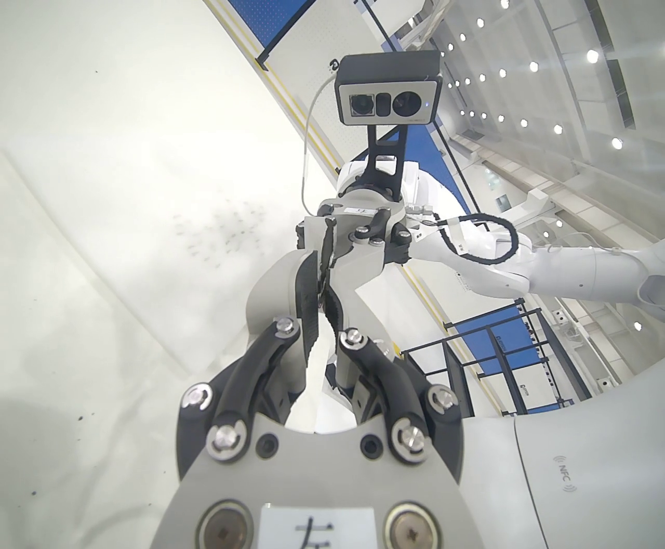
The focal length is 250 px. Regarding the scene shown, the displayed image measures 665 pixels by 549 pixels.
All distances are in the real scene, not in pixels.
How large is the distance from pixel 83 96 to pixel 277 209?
232 millimetres

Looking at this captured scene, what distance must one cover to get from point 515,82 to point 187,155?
6.911 metres

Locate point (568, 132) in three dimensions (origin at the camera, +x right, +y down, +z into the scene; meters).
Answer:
(4.545, -2.633, 4.195)

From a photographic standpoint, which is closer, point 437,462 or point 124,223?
point 437,462

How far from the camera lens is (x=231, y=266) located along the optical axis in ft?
0.833

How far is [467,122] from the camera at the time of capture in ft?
19.388

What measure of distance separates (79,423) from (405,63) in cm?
28.3

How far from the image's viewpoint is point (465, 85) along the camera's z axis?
5.435 m

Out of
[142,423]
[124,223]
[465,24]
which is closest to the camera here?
[142,423]

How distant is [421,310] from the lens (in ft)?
11.913

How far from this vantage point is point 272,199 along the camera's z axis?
372 millimetres

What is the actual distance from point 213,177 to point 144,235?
0.125m

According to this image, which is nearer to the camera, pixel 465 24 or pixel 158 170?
pixel 158 170

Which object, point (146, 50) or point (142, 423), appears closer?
point (142, 423)

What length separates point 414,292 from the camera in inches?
146.62

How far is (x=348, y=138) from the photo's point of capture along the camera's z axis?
2.711 meters

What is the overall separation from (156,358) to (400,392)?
6.78 inches

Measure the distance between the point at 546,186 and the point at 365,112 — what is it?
7.007 metres

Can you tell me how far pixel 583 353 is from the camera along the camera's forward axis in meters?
4.694

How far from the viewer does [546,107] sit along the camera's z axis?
14.015 ft

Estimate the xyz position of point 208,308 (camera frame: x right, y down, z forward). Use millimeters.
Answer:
(-100, 29, 215)

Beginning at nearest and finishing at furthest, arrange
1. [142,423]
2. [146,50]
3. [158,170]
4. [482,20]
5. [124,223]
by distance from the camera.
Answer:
[142,423] → [124,223] → [158,170] → [146,50] → [482,20]

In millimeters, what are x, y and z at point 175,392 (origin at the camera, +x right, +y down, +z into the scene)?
(-104, 83, 170)
